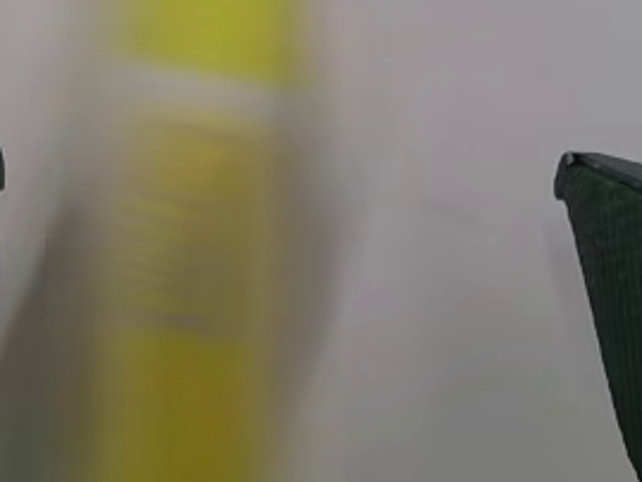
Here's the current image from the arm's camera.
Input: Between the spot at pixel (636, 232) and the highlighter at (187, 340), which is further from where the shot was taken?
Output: The highlighter at (187, 340) sits farther back.
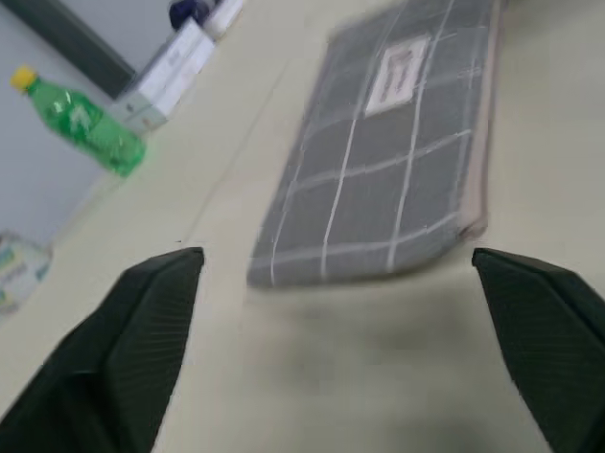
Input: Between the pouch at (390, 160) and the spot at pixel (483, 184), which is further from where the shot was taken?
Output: The pouch at (390, 160) sits farther back.
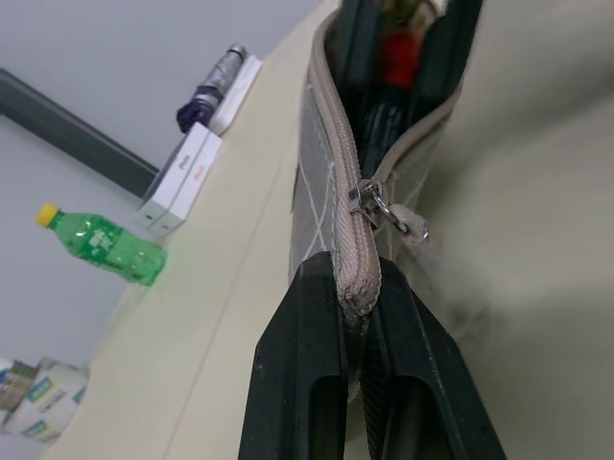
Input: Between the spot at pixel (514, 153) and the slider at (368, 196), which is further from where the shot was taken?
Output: The spot at pixel (514, 153) sits farther back.
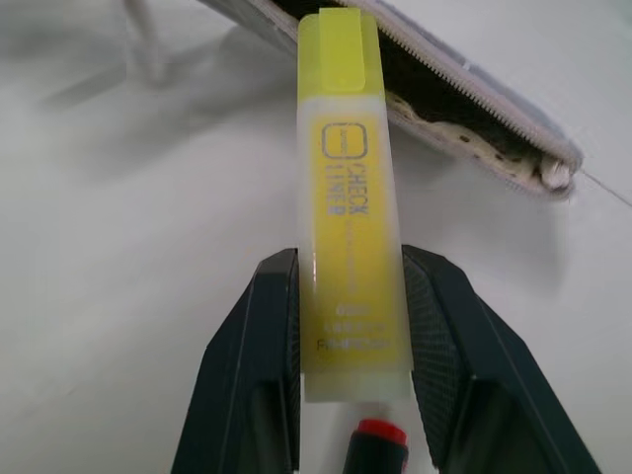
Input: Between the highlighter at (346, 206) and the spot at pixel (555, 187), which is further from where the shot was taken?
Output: The spot at pixel (555, 187) sits farther back.
